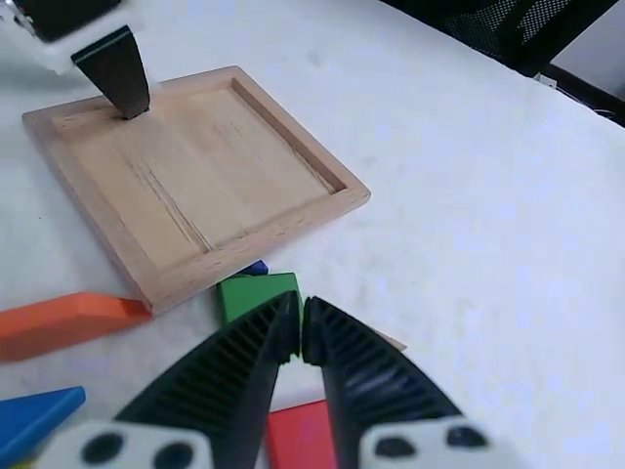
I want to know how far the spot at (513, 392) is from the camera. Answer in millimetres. 198 mm
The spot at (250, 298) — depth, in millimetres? 177 mm
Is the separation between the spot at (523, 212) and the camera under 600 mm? Yes
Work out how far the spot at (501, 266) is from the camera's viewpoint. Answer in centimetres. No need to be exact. 23 cm
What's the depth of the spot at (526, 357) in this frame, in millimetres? 210 mm
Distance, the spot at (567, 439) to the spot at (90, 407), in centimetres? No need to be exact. 20 cm
